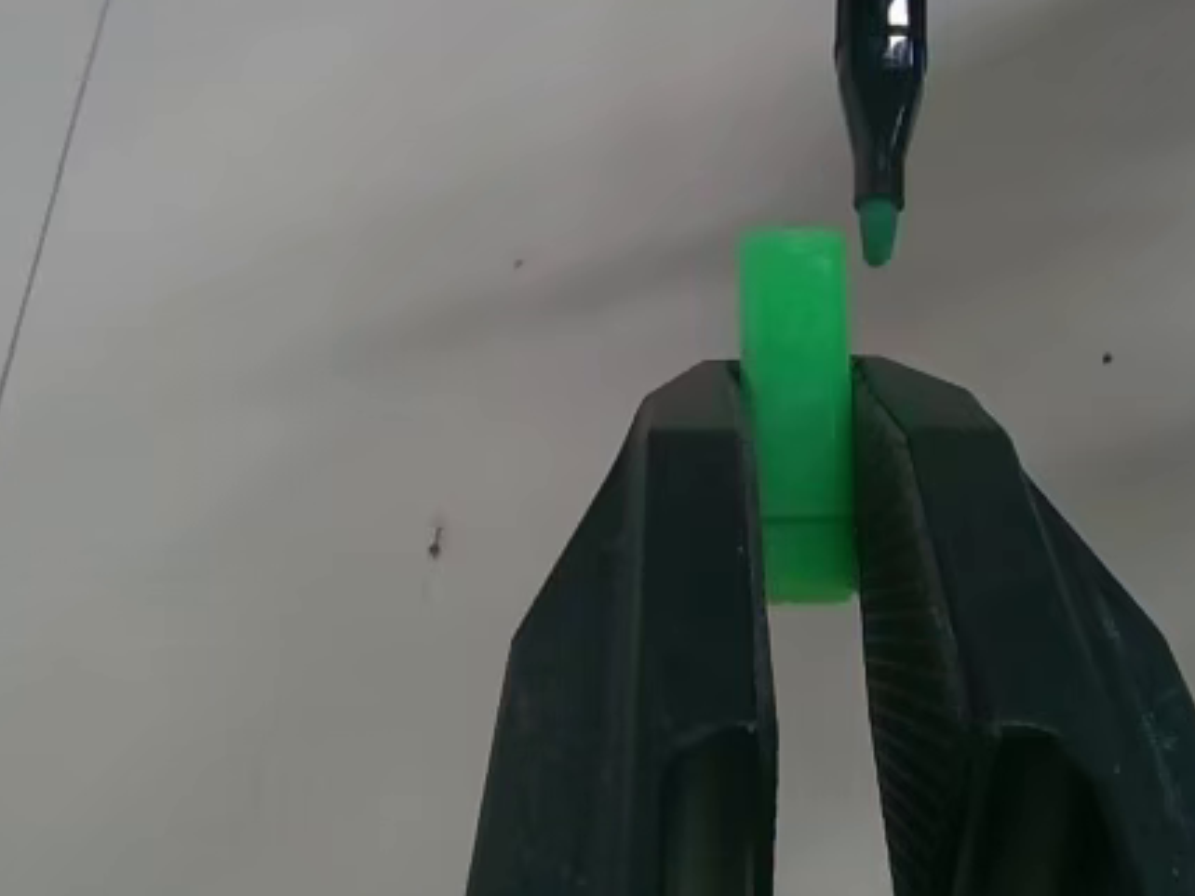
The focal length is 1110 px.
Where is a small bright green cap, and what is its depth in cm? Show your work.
Position in the image: (797, 367)
Edges: (791, 229), (800, 600)
Size in pixels = √((800 - 791)² + (600 - 229)²) = 371 px
Actual size ≈ 3.3 cm
Distance = focal length × actual size / size in pixels = 1110 × 3.3 / 371 = 9.9 cm
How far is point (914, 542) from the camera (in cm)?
7.1
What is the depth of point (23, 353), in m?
0.256
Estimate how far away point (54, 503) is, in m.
0.225
